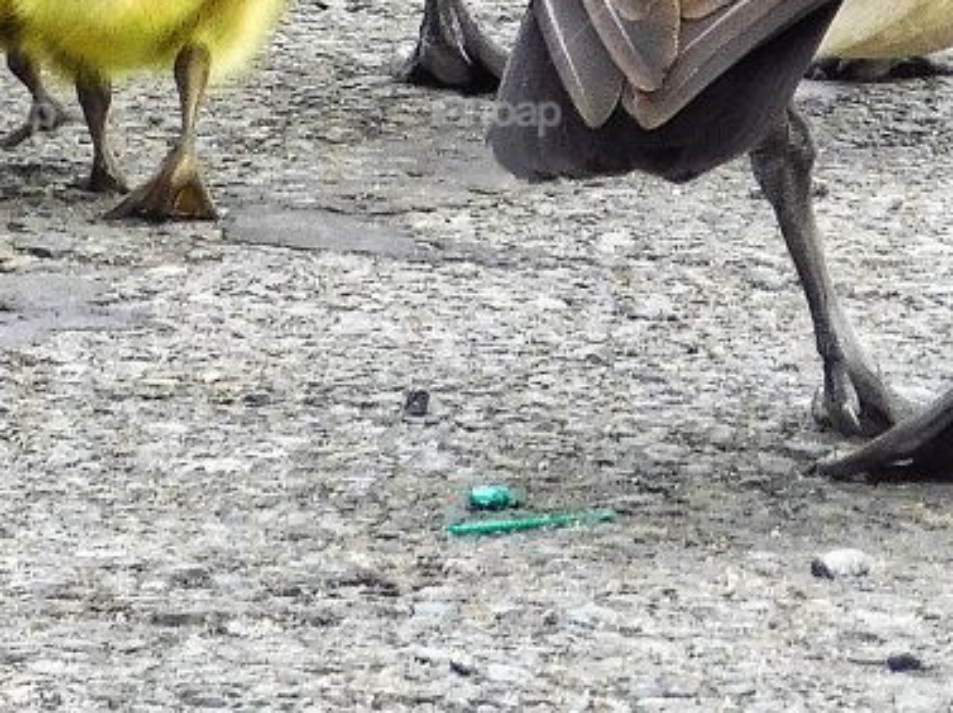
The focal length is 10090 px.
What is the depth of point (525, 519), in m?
6.75
